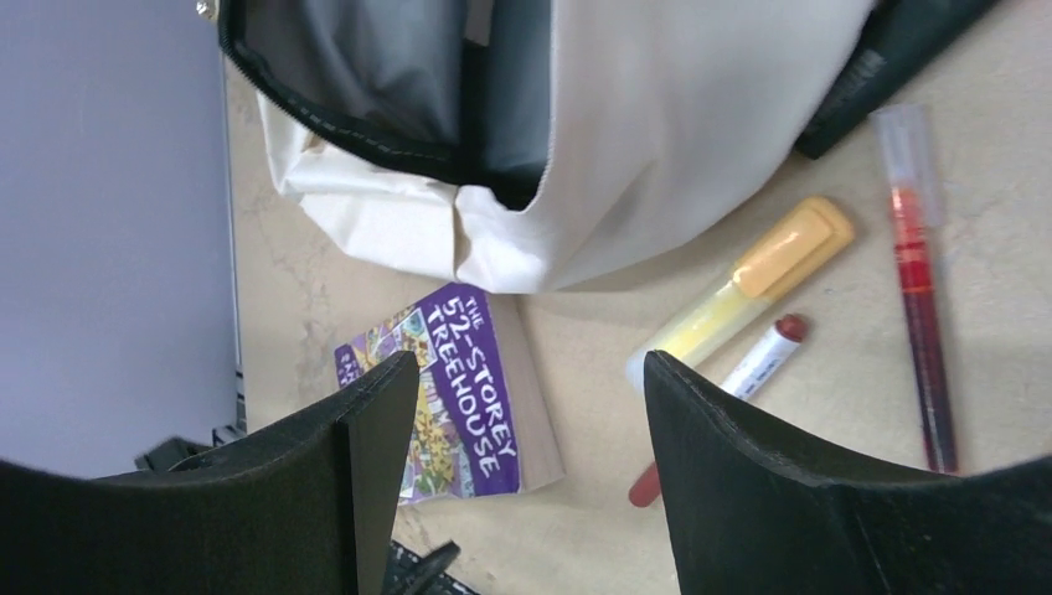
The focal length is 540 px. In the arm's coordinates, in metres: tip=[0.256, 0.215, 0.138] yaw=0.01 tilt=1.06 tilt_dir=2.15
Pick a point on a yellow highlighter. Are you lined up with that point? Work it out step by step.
Yellow highlighter: pixel (757, 279)
Spot straight below the gripper: (717, 328)
Gap right in the image ~ 0.017 m
Gap up in the image ~ 0.022 m
Image right, in the arm's axes = (cos(yaw), sin(yaw)) = (cos(0.01), sin(0.01)) = (1.000, 0.010)
Image up, in the arm's axes = (-sin(yaw), cos(yaw)) = (-0.010, 1.000)
Move = gap right * image right + gap up * image up = 0.017 * (1.000, 0.010) + 0.022 * (-0.010, 1.000) = (0.017, 0.022) m
New position = tip + move = (0.256, 0.215) + (0.017, 0.022) = (0.273, 0.237) m
Length of the move = sqrt(0.017**2 + 0.022**2) = 0.028 m
Lined up (within 0.02 m)? 0.028 >= 0.02, so no
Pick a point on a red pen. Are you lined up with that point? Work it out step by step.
Red pen: pixel (924, 284)
Spot straight below the gripper: (717, 328)
Gap right in the image ~ 0.072 m
Gap up in the image ~ 0.020 m
Image right, in the arm's axes = (cos(yaw), sin(yaw)) = (cos(0.01), sin(0.01)) = (1.000, 0.010)
Image up, in the arm's axes = (-sin(yaw), cos(yaw)) = (-0.010, 1.000)
Move = gap right * image right + gap up * image up = 0.072 * (1.000, 0.010) + 0.020 * (-0.010, 1.000) = (0.072, 0.021) m
New position = tip + move = (0.256, 0.215) + (0.072, 0.021) = (0.328, 0.236) m
Length of the move = sqrt(0.072**2 + 0.021**2) = 0.075 m
Lined up (within 0.02 m)? 0.075 >= 0.02, so no
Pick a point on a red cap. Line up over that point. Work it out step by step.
Red cap: pixel (792, 327)
Spot straight below the gripper: (717, 328)
Gap right in the image ~ 0.029 m
Gap up in the image ~ 0.003 m
Image right, in the arm's axes = (cos(yaw), sin(yaw)) = (cos(0.01), sin(0.01)) = (1.000, 0.010)
Image up, in the arm's axes = (-sin(yaw), cos(yaw)) = (-0.010, 1.000)
Move = gap right * image right + gap up * image up = 0.029 * (1.000, 0.010) + 0.003 * (-0.010, 1.000) = (0.029, 0.003) m
New position = tip + move = (0.256, 0.215) + (0.029, 0.003) = (0.285, 0.218) m
Length of the move = sqrt(0.029**2 + 0.003**2) = 0.029 m
Lined up before moving (within 0.02 m)? 0.029 >= 0.02, so no
